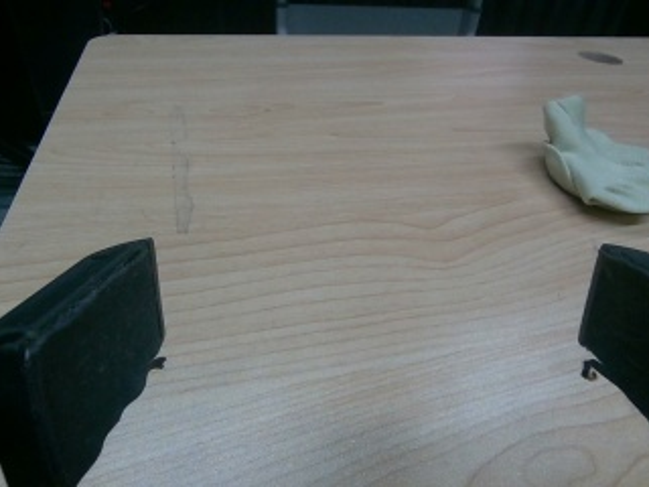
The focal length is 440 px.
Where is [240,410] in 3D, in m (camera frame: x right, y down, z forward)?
(-0.027, 0.054, 0.141)

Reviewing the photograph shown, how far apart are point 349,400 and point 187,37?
0.443m

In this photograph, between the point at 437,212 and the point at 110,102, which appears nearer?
the point at 437,212

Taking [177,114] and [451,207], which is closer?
[451,207]

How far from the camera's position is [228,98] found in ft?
1.113

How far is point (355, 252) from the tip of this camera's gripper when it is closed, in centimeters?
9.2

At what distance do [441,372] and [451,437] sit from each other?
2.4 cm

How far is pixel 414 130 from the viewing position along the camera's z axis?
31.4 cm

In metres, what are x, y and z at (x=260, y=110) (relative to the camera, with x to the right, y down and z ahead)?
(-0.047, -0.098, 0.325)

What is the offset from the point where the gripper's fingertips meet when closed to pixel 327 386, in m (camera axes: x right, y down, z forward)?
(-0.010, 0.041, 0.036)

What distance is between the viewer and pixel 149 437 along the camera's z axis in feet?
0.436

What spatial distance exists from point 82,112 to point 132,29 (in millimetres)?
1050

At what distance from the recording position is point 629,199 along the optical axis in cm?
23.3

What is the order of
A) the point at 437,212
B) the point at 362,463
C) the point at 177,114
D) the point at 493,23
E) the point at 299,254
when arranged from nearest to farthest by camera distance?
the point at 362,463 < the point at 299,254 < the point at 437,212 < the point at 177,114 < the point at 493,23

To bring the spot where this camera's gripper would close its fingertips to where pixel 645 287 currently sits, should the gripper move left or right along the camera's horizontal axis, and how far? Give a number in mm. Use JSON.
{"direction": "right", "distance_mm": 44}

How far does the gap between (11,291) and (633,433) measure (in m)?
0.232

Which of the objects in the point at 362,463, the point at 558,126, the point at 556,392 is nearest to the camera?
the point at 362,463

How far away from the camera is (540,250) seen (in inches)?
8.44

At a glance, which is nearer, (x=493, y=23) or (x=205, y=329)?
(x=205, y=329)

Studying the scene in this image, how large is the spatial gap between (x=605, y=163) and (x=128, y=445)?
0.283 metres

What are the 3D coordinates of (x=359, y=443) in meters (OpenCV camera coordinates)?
(0.011, 0.061, 0.135)

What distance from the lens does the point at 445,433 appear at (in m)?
0.138

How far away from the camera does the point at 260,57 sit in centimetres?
42.5

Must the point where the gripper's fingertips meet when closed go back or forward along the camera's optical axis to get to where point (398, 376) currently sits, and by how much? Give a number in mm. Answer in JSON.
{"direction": "forward", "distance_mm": 41}

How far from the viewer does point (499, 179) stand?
0.266 m

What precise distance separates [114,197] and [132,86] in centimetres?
15.9

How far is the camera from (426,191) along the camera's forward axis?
0.821ft
